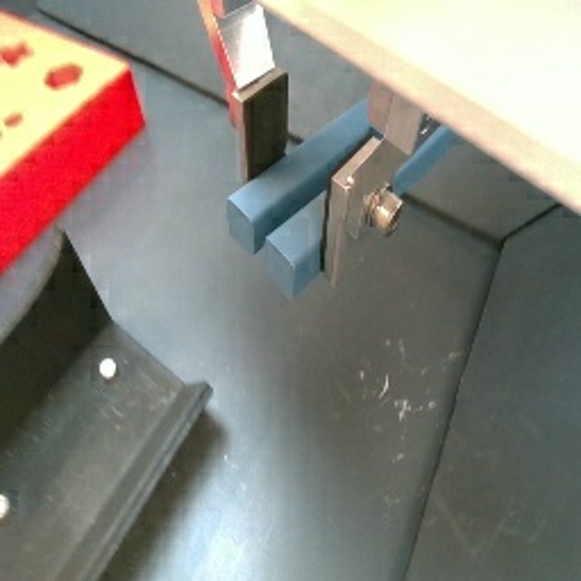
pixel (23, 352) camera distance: 20.0 centimetres
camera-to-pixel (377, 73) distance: 7.2 centimetres
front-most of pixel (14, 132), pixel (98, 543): pixel (98, 543)
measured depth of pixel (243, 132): 13.0 centimetres
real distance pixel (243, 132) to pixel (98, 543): 15.2 centimetres
